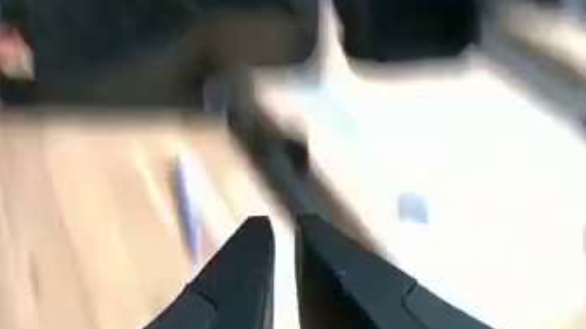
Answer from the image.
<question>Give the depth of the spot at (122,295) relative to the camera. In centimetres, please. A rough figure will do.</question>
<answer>Its depth is about 45 centimetres.</answer>
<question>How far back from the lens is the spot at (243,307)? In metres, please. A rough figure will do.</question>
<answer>About 0.07 metres.</answer>
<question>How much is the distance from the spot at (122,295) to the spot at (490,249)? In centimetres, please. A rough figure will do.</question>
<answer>Roughly 46 centimetres in a straight line.</answer>
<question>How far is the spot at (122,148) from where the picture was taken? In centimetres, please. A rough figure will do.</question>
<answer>Roughly 60 centimetres.</answer>
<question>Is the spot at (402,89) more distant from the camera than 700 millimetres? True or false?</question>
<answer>true</answer>
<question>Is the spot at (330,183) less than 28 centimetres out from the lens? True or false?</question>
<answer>false</answer>
